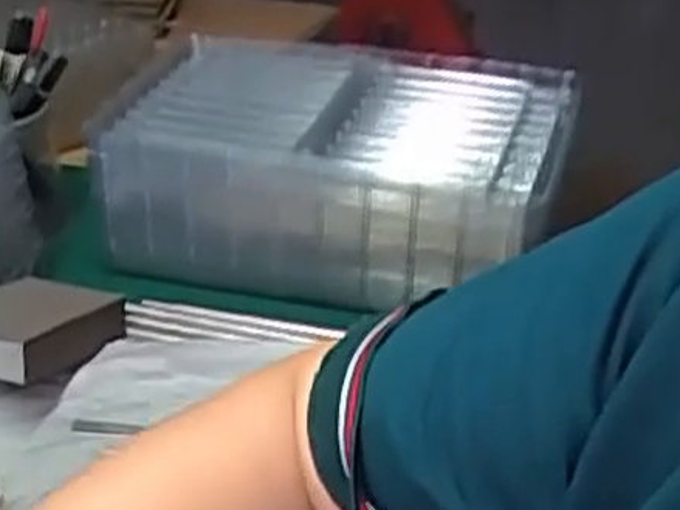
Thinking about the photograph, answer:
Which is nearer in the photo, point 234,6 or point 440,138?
point 440,138

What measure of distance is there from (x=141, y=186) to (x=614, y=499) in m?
0.479

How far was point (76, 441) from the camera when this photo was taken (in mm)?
585

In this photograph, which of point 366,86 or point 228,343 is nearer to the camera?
point 228,343

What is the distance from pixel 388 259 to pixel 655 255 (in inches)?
15.94

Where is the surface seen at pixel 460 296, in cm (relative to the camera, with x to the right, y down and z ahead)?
(3.6, 1.2, 33.5)

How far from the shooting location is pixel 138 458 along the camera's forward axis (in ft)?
1.219

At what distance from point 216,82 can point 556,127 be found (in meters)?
0.224

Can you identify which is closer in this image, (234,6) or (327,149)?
(327,149)

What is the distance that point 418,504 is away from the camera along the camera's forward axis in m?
0.335

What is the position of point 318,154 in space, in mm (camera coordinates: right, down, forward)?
(-13, -59, 665)

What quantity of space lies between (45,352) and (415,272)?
215 mm

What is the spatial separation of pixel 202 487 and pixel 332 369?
2.26 inches

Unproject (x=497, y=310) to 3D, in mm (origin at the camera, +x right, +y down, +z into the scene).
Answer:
(44, 16, 317)

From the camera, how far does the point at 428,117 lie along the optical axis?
713mm

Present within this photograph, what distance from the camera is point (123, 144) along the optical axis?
0.700m

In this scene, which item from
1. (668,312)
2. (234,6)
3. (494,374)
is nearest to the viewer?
(668,312)

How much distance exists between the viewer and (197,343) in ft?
2.109

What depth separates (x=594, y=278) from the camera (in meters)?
0.287

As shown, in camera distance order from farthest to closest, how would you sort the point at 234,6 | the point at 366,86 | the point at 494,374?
the point at 234,6, the point at 366,86, the point at 494,374

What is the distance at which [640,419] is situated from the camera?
0.265 meters

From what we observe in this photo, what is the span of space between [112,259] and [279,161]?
0.139 meters

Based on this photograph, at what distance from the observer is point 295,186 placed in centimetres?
67.2
